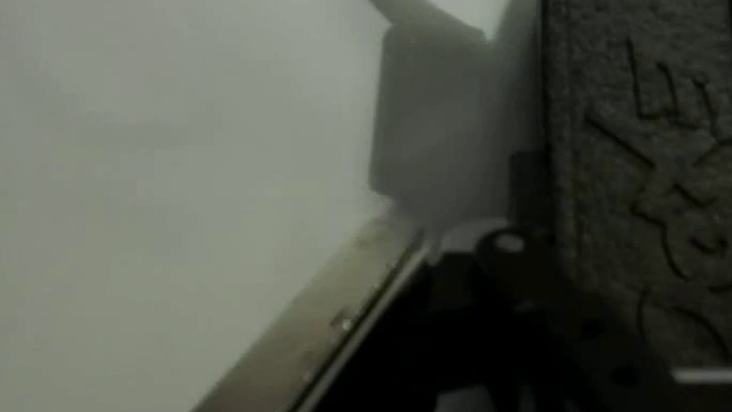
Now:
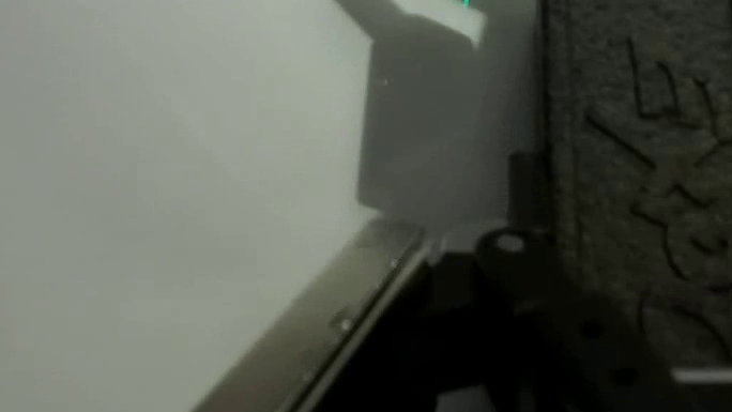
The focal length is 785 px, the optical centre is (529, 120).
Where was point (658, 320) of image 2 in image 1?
moved
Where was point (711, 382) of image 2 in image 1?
on the gripper
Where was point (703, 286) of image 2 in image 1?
moved
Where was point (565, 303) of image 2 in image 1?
on the gripper
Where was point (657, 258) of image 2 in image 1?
moved
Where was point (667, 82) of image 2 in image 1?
moved
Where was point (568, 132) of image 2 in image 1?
moved
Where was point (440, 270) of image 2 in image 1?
on the gripper
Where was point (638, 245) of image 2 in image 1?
moved
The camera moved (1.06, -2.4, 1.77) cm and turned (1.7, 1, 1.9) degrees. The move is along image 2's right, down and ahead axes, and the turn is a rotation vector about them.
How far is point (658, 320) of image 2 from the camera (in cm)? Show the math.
Same point in image 1: it moved, so can't triangulate
Estimated depth ≈ 14.3 cm
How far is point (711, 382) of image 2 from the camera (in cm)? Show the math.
Same point in image 1: it moves with the camera, so can't triangulate
Estimated depth ≈ 9.6 cm
